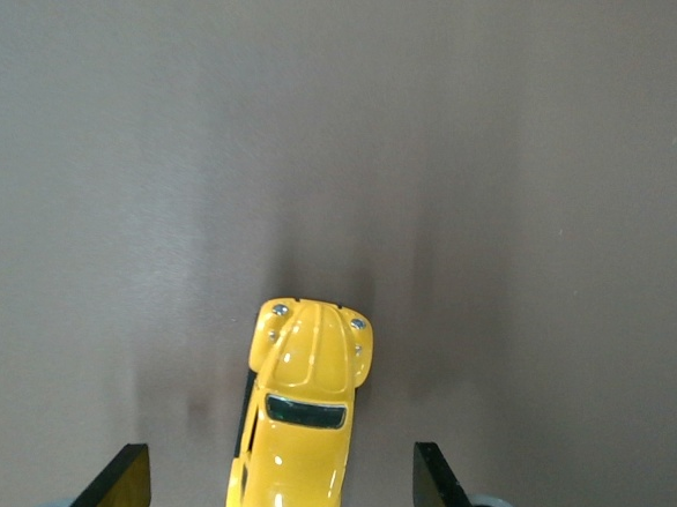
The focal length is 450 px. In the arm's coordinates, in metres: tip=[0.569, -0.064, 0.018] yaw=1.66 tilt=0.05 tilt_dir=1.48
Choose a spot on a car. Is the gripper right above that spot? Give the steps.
Car: pixel (298, 433)
Spot straight below the gripper: (282, 451)
Offset right in the image ≈ 0.006 m
Offset up in the image ≈ 0.009 m
Image right, in the arm's axes = (cos(yaw), sin(yaw)) = (cos(1.66), sin(1.66)) = (-0.089, 0.996)
Image up, in the arm's axes = (-sin(yaw), cos(yaw)) = (-0.996, -0.089)
Move = offset right * image right + offset up * image up = 0.006 * (-0.089, 0.996) + 0.009 * (-0.996, -0.089) = (-0.009, 0.005) m
Target = tip + move = (0.569, -0.064) + (-0.009, 0.005) = (0.560, -0.059) m
Distance to move = sqrt((-0.009)^2 + 0.005^2) = 0.010 m
Lined up (within 0.02 m)? 0.010 < 0.02, so yes
